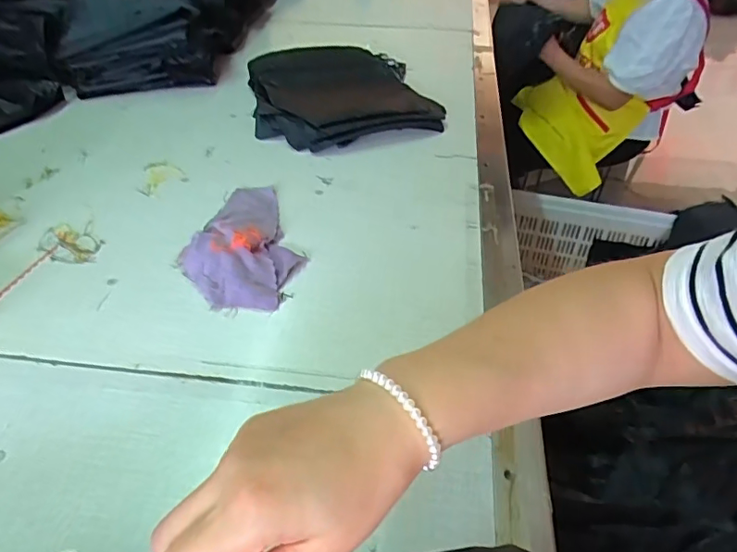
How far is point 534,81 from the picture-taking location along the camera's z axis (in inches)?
65.62

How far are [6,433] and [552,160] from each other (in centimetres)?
153.2

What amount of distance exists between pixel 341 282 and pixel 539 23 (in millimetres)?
1188

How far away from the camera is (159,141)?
928 millimetres

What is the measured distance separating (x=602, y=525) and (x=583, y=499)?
36 millimetres

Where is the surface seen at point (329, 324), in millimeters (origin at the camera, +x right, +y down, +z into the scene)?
(-46, 57, 610)

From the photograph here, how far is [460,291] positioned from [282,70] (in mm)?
672

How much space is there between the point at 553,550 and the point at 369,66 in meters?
0.97

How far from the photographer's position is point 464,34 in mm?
1355

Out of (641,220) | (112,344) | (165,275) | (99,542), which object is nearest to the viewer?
(99,542)

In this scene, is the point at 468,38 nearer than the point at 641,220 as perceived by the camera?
Yes

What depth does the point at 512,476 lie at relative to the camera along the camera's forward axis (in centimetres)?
46.7

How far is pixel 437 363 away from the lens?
24.9 cm

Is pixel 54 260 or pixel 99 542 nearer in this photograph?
pixel 99 542

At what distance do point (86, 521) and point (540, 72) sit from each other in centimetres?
164.1

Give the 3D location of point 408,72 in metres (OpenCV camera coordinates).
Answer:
(0.085, -0.427, 1.094)

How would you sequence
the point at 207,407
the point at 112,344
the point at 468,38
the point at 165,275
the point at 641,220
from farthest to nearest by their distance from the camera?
the point at 641,220
the point at 468,38
the point at 165,275
the point at 112,344
the point at 207,407

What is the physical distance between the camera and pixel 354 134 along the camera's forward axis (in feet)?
2.94

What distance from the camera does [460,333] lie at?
0.27 m

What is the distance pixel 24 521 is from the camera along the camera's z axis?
0.45 m

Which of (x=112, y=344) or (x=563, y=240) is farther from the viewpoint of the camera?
(x=563, y=240)

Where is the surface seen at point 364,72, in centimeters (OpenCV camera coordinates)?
(-0.9, -43.0, 110.2)

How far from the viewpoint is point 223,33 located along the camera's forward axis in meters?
1.15
